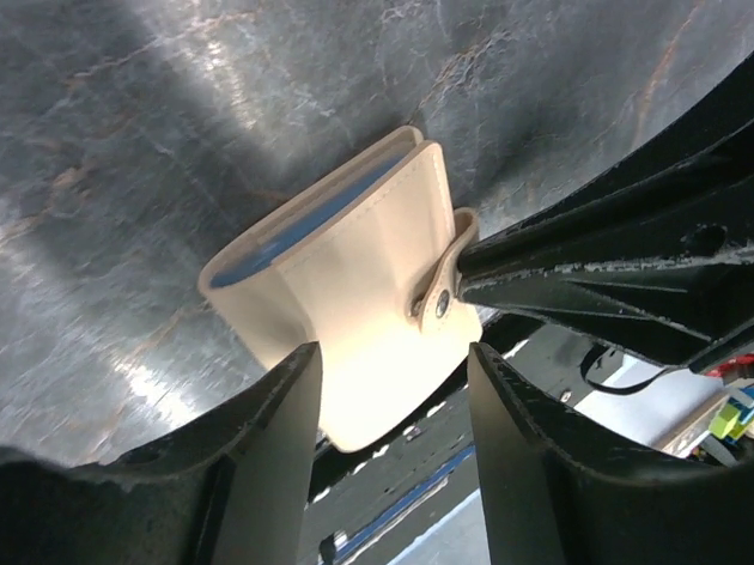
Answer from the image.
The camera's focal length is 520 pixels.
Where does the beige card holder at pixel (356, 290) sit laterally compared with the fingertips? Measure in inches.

0.4 inches to the left

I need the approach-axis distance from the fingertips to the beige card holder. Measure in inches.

0.7 inches

